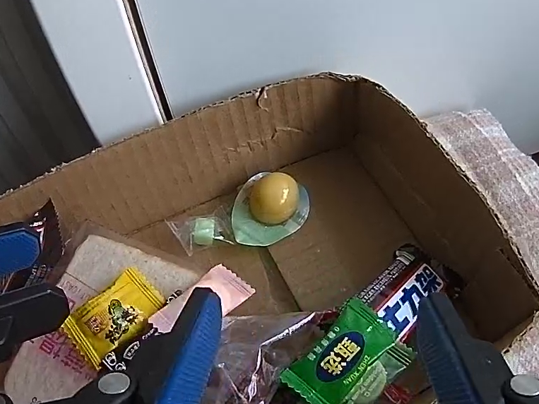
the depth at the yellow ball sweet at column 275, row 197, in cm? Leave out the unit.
23.1

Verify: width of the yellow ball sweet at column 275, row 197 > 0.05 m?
No.

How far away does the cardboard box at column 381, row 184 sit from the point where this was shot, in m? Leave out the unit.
0.258

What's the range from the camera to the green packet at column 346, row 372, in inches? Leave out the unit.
6.1

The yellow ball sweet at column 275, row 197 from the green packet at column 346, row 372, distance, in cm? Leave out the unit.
10.5

